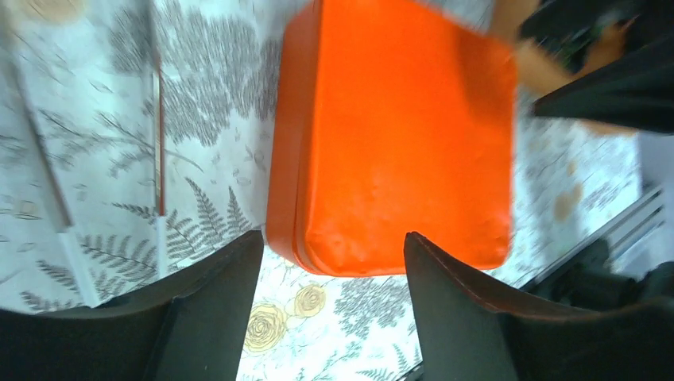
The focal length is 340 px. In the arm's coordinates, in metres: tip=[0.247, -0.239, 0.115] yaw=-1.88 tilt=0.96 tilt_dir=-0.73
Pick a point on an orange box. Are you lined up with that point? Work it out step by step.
Orange box: at (392, 158)
Going straight down, the gripper lands at: (283, 223)
Error right in the picture ≈ 0.069 m
Error up in the picture ≈ 0.040 m
Picture right, in the arm's axes = (cos(yaw), sin(yaw)) = (cos(-1.88), sin(-1.88)) = (-0.304, -0.953)
Picture up, in the arm's axes = (-sin(yaw), cos(yaw)) = (0.953, -0.304)
Move = error right · picture right + error up · picture up = 0.069 · (-0.304, -0.953) + 0.040 · (0.953, -0.304) = (0.017, -0.078) m
Goal = tip + move = (0.247, -0.239) + (0.017, -0.078) = (0.264, -0.317) m
Length of the move = √(0.017² + (-0.078)²) = 0.080 m
Lined up (within 0.02 m)? 0.080 ≥ 0.02, so no
